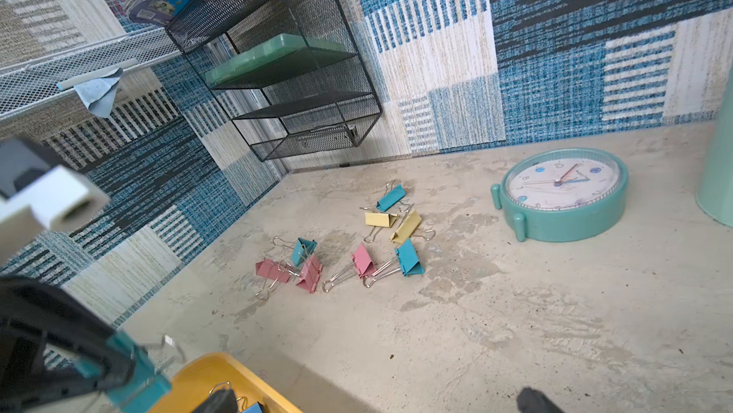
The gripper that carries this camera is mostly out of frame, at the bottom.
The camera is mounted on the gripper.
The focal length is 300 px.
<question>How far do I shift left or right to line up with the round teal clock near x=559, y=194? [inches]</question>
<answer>right 8.0 in</answer>
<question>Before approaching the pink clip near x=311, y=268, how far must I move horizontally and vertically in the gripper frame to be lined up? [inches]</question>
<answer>left 3.9 in; down 5.7 in</answer>
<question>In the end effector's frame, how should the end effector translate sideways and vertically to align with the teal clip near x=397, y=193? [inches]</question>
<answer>right 1.3 in; down 3.0 in</answer>
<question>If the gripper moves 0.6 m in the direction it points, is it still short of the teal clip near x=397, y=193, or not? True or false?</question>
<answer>false</answer>
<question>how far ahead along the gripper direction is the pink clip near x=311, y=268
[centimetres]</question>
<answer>31.5 cm</answer>
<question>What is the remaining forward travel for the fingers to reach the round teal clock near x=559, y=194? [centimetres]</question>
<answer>25.9 cm</answer>
